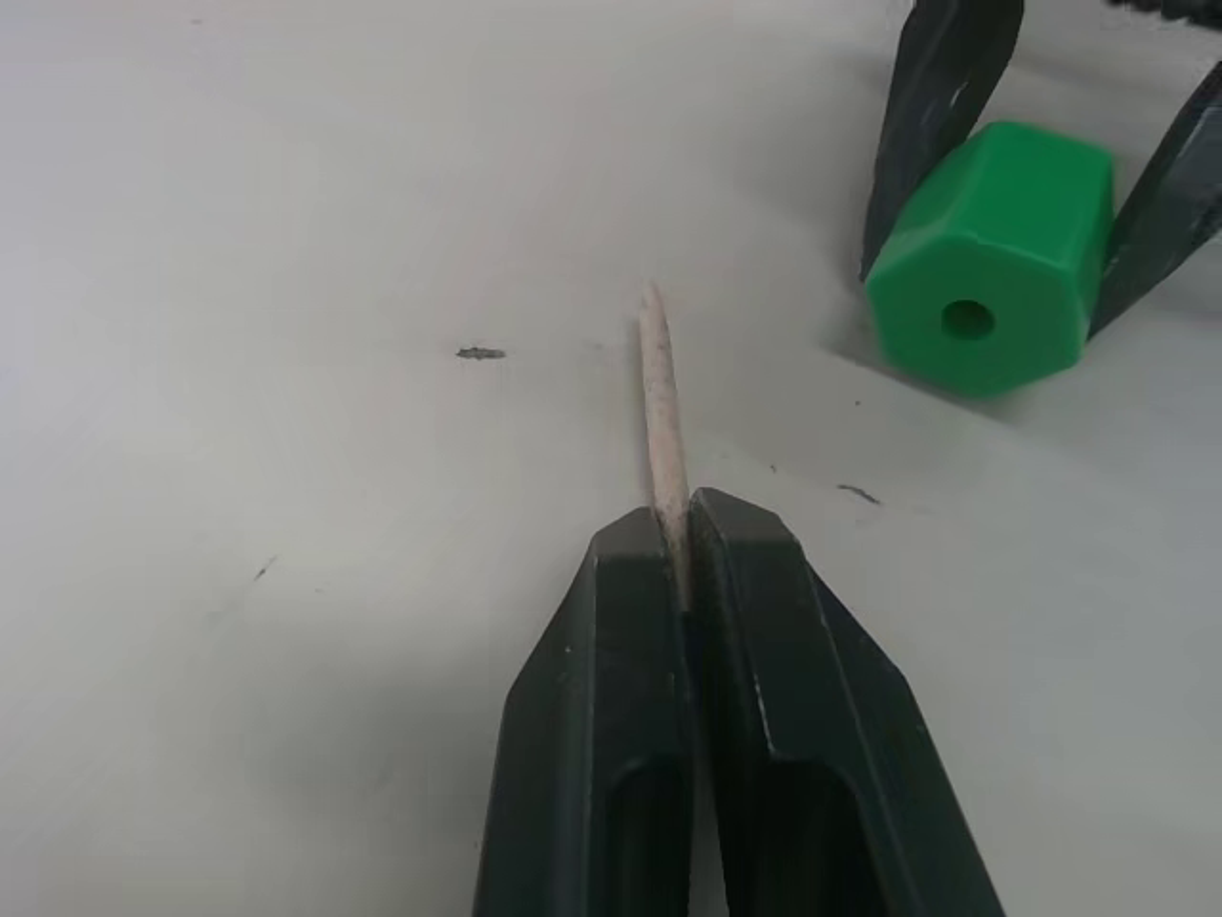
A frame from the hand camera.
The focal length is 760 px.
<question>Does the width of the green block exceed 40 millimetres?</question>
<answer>no</answer>
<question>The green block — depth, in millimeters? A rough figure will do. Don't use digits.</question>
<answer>one hundred one millimetres</answer>
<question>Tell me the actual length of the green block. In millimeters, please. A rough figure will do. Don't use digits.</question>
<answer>forty millimetres</answer>
